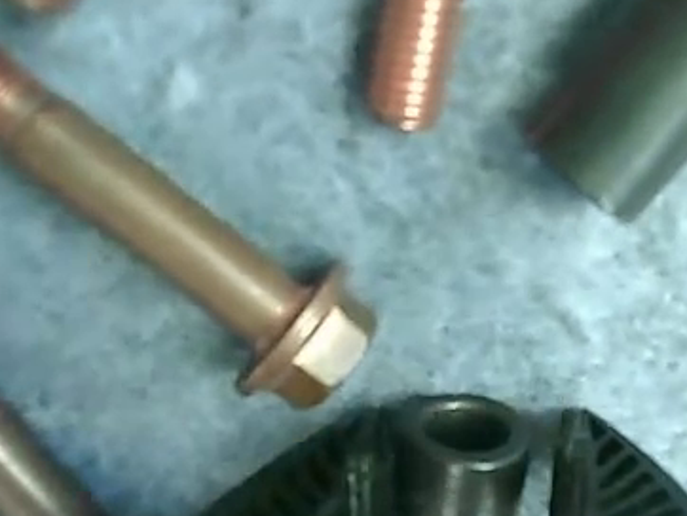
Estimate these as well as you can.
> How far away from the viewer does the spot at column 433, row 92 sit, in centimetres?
Around 9.8 centimetres.
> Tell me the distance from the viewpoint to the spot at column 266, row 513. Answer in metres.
I'd estimate 0.101 metres.
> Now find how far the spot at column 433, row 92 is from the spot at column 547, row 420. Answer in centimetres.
The distance is about 5.1 centimetres.
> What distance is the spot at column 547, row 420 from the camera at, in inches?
Approximately 4.7 inches.
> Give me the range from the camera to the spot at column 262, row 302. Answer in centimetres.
Looks like 10.3 centimetres.
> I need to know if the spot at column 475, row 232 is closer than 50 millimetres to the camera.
no
